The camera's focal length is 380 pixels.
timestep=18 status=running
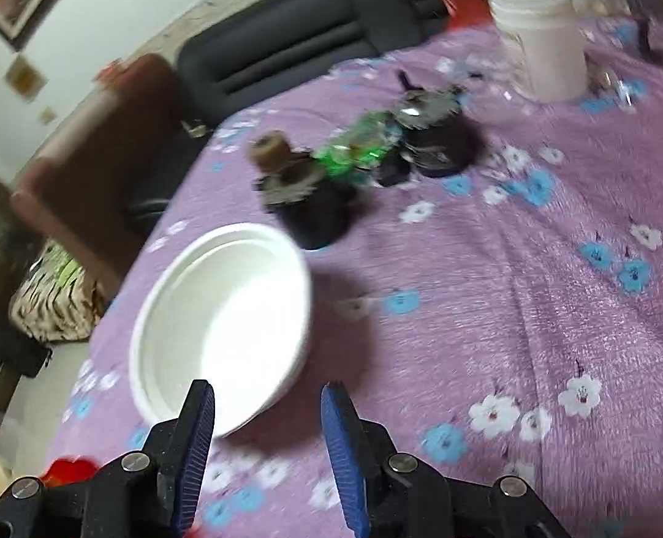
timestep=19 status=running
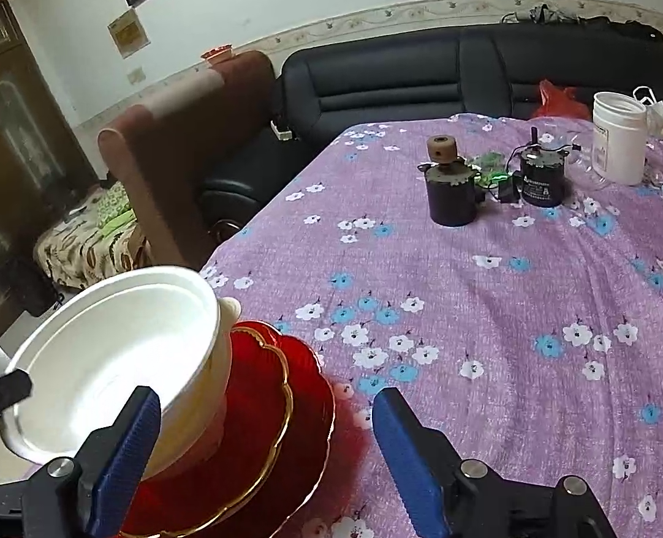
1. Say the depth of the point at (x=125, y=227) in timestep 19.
164.4 centimetres
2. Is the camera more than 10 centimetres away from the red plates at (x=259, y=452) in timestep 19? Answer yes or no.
yes
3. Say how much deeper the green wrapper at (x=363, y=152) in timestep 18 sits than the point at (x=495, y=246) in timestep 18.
9.0 centimetres
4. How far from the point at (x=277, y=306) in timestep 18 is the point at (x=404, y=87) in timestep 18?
19.7 centimetres
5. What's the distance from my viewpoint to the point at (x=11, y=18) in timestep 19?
175.9 centimetres
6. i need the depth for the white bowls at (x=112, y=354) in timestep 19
21.5 centimetres
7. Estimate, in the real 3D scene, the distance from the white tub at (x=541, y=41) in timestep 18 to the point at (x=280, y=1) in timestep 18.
121.7 centimetres
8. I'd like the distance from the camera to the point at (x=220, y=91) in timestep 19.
142.9 centimetres
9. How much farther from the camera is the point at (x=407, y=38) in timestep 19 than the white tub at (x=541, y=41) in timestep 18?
106.9 centimetres
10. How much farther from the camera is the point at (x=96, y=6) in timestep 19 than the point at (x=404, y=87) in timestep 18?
144.2 centimetres
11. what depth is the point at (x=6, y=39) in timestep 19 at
178.3 centimetres
